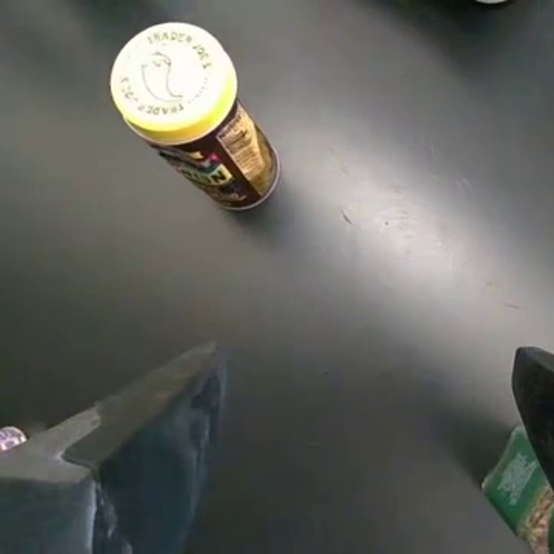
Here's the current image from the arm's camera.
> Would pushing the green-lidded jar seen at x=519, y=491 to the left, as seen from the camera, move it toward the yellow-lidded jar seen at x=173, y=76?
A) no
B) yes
B) yes
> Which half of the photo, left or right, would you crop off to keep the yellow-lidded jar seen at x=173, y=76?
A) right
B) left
A) right
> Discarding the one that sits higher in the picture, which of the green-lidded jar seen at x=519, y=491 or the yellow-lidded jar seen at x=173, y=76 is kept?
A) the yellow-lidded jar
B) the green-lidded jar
B) the green-lidded jar
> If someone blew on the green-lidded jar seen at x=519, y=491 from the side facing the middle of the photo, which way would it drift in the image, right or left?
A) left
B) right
B) right
